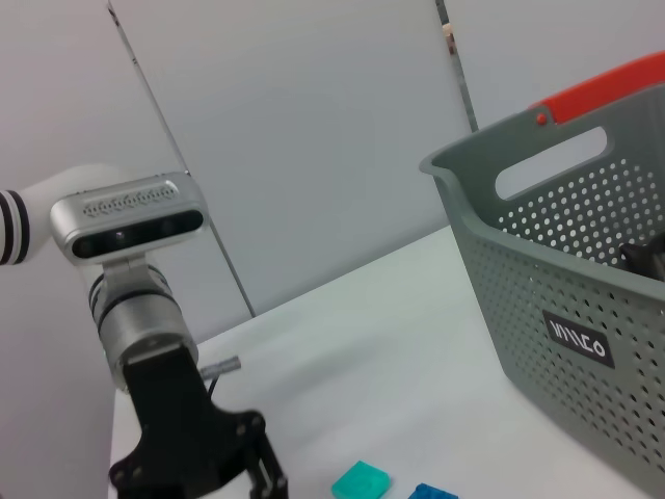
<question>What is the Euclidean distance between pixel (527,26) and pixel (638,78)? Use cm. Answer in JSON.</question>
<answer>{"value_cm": 28.2}</answer>
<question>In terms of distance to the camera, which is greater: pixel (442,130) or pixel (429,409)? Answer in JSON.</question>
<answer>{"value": "pixel (442,130)"}</answer>
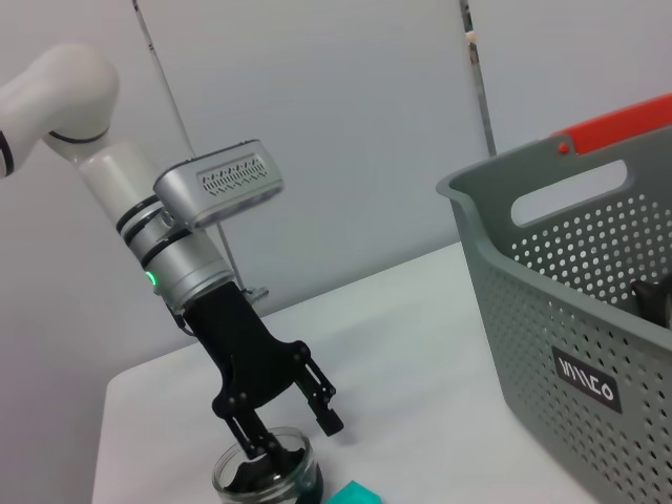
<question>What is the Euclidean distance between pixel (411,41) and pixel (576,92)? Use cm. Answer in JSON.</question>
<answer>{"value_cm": 22.4}</answer>
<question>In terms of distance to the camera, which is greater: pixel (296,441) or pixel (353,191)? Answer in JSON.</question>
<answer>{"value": "pixel (353,191)"}</answer>
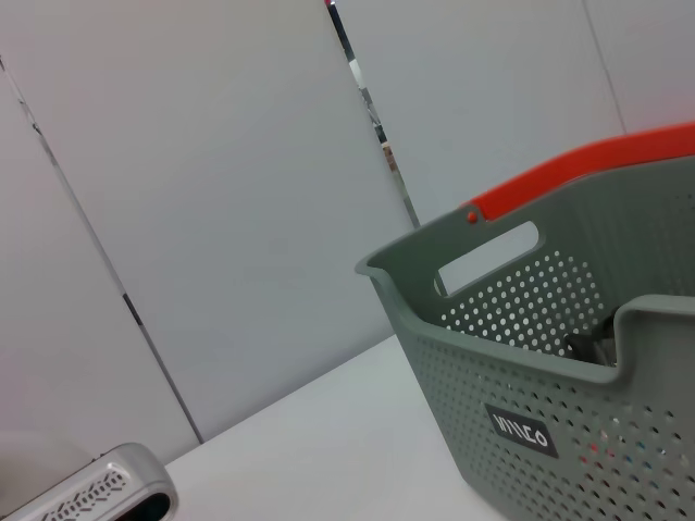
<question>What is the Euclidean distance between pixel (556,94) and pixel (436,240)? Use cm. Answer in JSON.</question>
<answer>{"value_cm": 21.7}</answer>
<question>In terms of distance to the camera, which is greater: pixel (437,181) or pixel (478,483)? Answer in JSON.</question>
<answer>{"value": "pixel (437,181)"}</answer>
